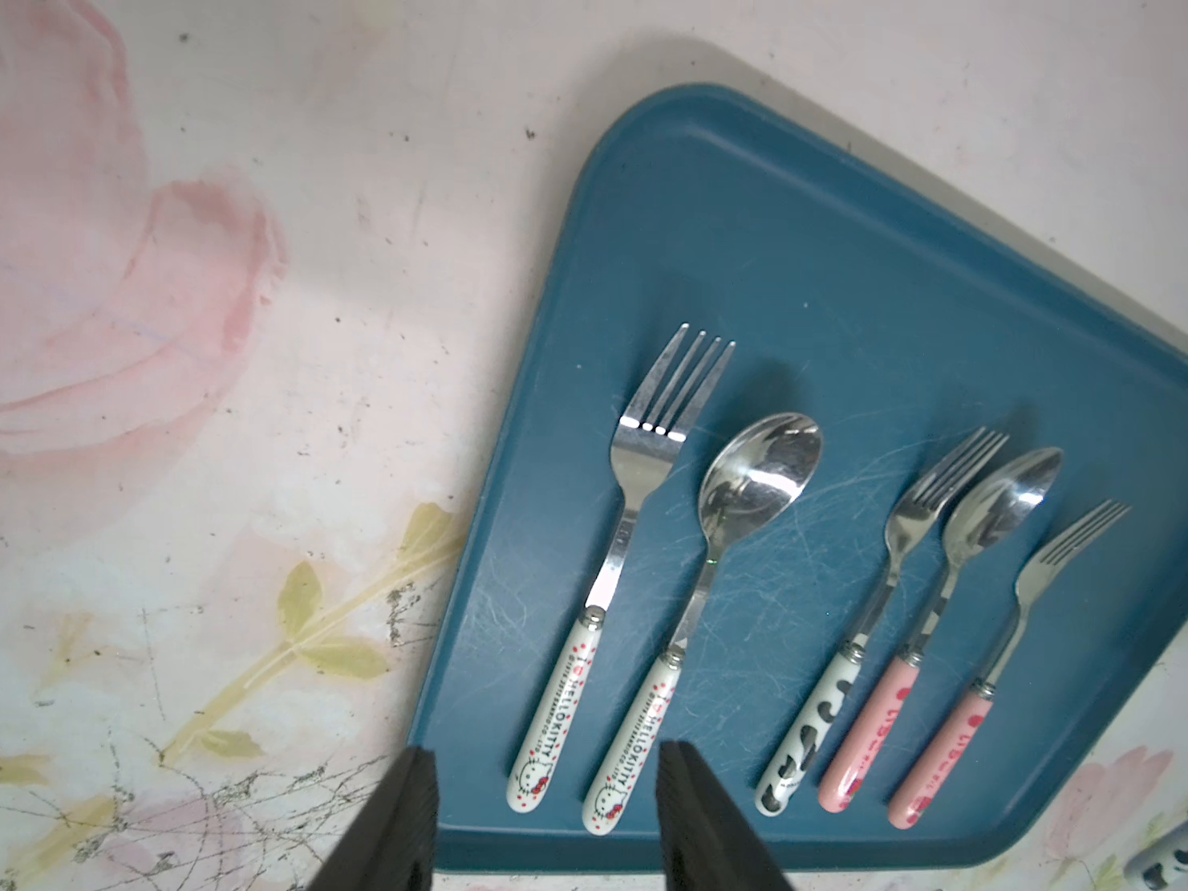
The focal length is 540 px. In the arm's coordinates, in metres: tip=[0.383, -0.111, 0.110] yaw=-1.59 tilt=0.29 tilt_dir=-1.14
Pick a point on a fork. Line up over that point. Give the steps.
Fork: pixel (934, 767)
Where the gripper would land: (478, 542)
Error right in the image ≈ 0.224 m
Error up in the image ≈ -0.146 m
Image right, in the arm's axes = (cos(yaw), sin(yaw)) = (cos(-1.59), sin(-1.59)) = (-0.019, -1.000)
Image up, in the arm's axes = (-sin(yaw), cos(yaw)) = (1.000, -0.019)
Move = error right × image right + error up × image up = 0.224 × (-0.019, -1.000) + (-0.146) × (1.000, -0.019) = (-0.150, -0.221) m
Goal = tip + move = (0.383, -0.111) + (-0.150, -0.221) = (0.233, -0.332) m
Length of the move = √((-0.150)² + (-0.221)²) = 0.267 m
Lined up already (within 0.02 m)? 0.267 ≥ 0.02, so no
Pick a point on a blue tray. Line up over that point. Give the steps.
Blue tray: pixel (902, 329)
Where the gripper would land: (478, 542)
Error right in the image ≈ 0.149 m
Error up in the image ≈ 0.060 m
Image right, in the arm's axes = (cos(yaw), sin(yaw)) = (cos(-1.59), sin(-1.59)) = (-0.019, -1.000)
Image up, in the arm's axes = (-sin(yaw), cos(yaw)) = (1.000, -0.019)
Move = error right × image right + error up × image up = 0.149 × (-0.019, -1.000) + 0.060 × (1.000, -0.019) = (0.057, -0.150) m
Goal = tip + move = (0.383, -0.111) + (0.057, -0.150) = (0.440, -0.261) m
Length of the move = √(0.057² + (-0.150)²) = 0.160 m
Lined up already (within 0.02 m)? 0.160 ≥ 0.02, so no
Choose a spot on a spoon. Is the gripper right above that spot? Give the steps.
Spoon: pixel (1003, 499)
Where the gripper would land: (478, 542)
Error right in the image ≈ 0.205 m
Error up in the image ≈ -0.002 m
Image right, in the arm's axes = (cos(yaw), sin(yaw)) = (cos(-1.59), sin(-1.59)) = (-0.019, -1.000)
Image up, in the arm's axes = (-sin(yaw), cos(yaw)) = (1.000, -0.019)
Move = error right × image right + error up × image up = 0.205 × (-0.019, -1.000) + (-0.002) × (1.000, -0.019) = (-0.006, -0.205) m
Goal = tip + move = (0.383, -0.111) + (-0.006, -0.205) = (0.377, -0.316) m
Length of the move = √((-0.006)² + (-0.205)²) = 0.205 m
Lined up (within 0.02 m)? 0.205 ≥ 0.02, so no
